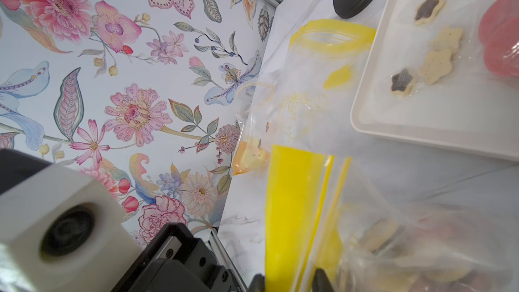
Query: Is the ziploc bag at (296, 105) farther left than the robot hand?
A. No
B. Yes
Result: A
Query: From the camera's point of view, does the ziploc bag at (296, 105) need to move closer or farther to get to the white tray at (478, 116)?
A. farther
B. closer
Result: B
Query: hey, in this photo is the ziploc bag at (296, 105) on the left or right side of the white tray at (478, 116)?
A. left
B. right
Result: A
Query: Quick one: down or up in the image to get the gripper lined up with the white tray at (478, 116)?
A. up
B. down
Result: A
